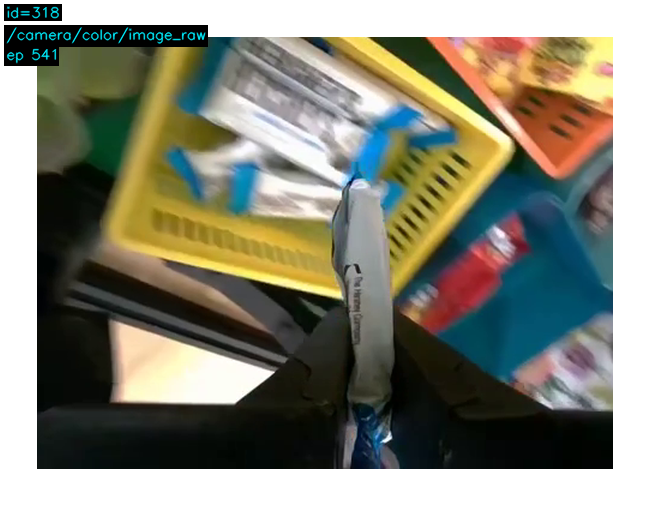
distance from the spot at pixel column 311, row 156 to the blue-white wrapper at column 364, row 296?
10.7 centimetres.
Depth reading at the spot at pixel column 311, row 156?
18.1 centimetres.
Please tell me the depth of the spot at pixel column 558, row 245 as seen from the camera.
28.6 centimetres.
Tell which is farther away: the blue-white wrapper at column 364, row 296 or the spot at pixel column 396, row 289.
The spot at pixel column 396, row 289.
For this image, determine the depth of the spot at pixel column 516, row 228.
28.6 centimetres.
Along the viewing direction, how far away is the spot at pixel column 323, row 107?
16.9 centimetres.
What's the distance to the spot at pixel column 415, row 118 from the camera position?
17.5 centimetres.
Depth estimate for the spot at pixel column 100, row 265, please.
21.9 centimetres.
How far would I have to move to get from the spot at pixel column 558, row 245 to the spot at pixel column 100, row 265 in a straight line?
30.7 centimetres.
